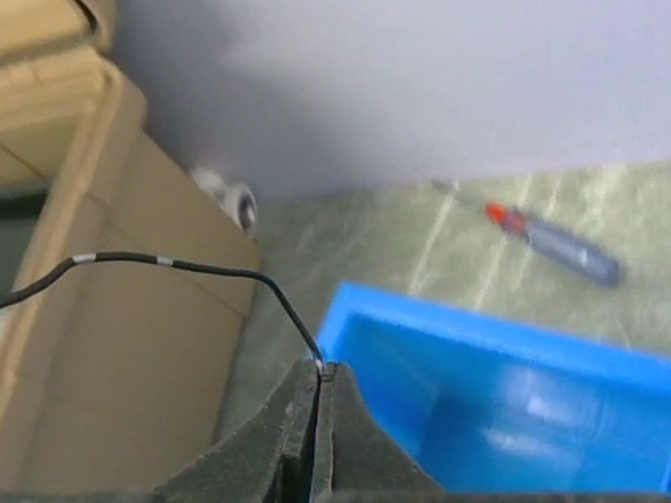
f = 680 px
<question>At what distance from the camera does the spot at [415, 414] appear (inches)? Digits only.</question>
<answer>13.6</answer>
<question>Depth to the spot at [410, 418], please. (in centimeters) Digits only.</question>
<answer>34.5</answer>
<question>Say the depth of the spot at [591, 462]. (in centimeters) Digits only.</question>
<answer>31.4</answer>
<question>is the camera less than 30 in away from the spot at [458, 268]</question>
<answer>yes</answer>
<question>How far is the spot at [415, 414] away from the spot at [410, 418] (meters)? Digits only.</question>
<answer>0.004</answer>
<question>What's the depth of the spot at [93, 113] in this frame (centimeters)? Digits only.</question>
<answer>32.6</answer>
